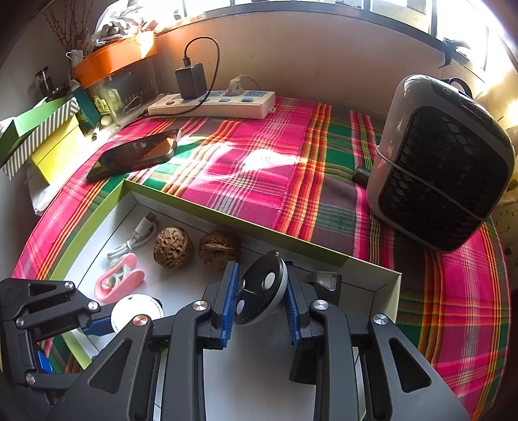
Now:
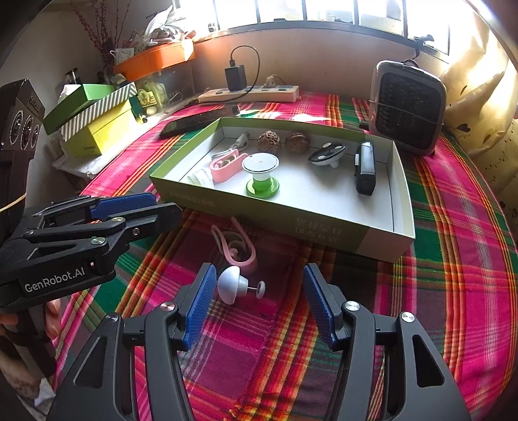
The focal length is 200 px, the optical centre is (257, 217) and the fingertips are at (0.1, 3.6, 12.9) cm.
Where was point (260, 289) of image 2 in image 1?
out of view
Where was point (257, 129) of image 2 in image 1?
[169, 207]
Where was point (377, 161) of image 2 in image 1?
[356, 288]
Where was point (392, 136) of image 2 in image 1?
[401, 224]
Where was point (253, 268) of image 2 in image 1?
out of view
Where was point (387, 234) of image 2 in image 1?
out of view
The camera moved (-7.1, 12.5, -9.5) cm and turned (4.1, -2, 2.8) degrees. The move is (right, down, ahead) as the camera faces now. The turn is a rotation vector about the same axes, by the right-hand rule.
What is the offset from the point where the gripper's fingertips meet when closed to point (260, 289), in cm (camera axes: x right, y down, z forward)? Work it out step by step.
Match in image 1: out of view, so can't triangulate
Depth ≈ 12.4 cm
Right of the camera ≈ 0.2 cm
Down from the camera ≈ 4.7 cm
Offset = (right, down, depth) − fingertips = (0.2, 4.7, 12.4) − (0.1, 3.6, 12.9) = (0.1, 1.1, -0.5) cm
Would closing now pinch that exact spot? yes
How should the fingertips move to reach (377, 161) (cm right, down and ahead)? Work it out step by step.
Match in image 1: (356, 288)
Lens distortion: too large to triangulate
Depth ≈ 21.2 cm
Right of the camera ≈ 15.0 cm
Down from the camera ≈ -7.0 cm
Offset = (right, down, depth) − fingertips = (15.0, -7.0, 21.2) − (0.1, 3.6, 12.9) = (14.9, -10.6, 8.3) cm
Would closing now pinch that exact spot? no
